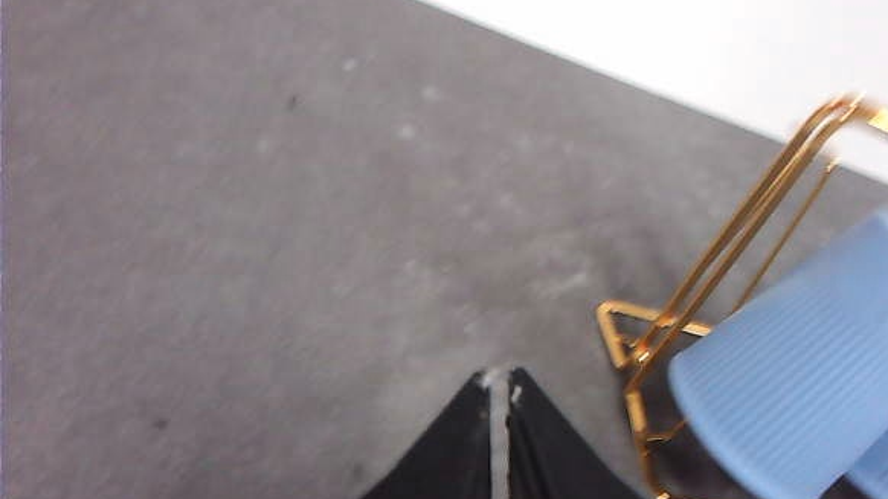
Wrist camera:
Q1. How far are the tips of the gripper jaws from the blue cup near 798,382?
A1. about 0.191 meters

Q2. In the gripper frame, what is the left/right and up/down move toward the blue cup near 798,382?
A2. right 0.116 meters, down 0.081 meters

